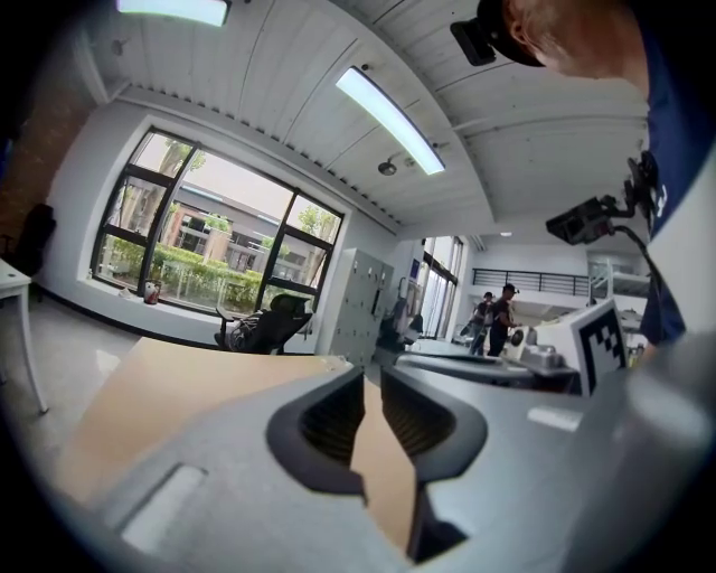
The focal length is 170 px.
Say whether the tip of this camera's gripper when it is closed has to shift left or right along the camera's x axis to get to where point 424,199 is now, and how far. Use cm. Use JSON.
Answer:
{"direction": "right", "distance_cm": 86.4}

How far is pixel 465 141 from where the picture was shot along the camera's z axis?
1.118 m

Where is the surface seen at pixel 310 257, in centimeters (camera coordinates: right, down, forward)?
(-84.8, -37.3, 250.7)

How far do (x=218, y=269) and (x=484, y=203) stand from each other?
3356mm

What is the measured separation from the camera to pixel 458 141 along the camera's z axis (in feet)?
3.393

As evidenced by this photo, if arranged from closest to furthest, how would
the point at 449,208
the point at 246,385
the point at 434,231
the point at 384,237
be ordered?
the point at 246,385
the point at 449,208
the point at 434,231
the point at 384,237

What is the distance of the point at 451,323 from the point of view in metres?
4.243

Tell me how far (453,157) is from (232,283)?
2.967 m

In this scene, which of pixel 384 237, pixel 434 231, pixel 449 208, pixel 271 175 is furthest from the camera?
pixel 384 237

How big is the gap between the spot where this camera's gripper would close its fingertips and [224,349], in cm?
152.3

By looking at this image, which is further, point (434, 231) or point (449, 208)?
point (434, 231)

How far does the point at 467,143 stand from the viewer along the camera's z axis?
113.5cm

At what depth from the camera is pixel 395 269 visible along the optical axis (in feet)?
10.932

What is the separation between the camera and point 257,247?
78.64 inches

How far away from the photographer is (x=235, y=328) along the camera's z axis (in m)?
1.205

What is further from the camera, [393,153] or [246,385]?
[393,153]

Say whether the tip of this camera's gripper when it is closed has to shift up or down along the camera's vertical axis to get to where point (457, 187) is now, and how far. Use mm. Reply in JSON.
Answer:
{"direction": "up", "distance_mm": 1232}

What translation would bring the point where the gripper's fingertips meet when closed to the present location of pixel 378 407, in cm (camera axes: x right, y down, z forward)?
(4.2, 41.7, 42.6)

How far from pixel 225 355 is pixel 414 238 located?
3.086 meters

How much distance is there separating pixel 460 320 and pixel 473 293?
0.824m

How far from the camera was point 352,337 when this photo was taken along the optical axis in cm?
228.7

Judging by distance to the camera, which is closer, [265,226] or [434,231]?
[265,226]

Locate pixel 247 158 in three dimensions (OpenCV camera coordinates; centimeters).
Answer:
(-148.9, -157.1, 157.4)

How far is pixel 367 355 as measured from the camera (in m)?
2.499

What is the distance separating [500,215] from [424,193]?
113.2 cm

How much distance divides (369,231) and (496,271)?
3.577 metres

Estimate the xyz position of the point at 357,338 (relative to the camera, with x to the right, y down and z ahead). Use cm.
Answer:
(-11.1, 81.9, 233.7)
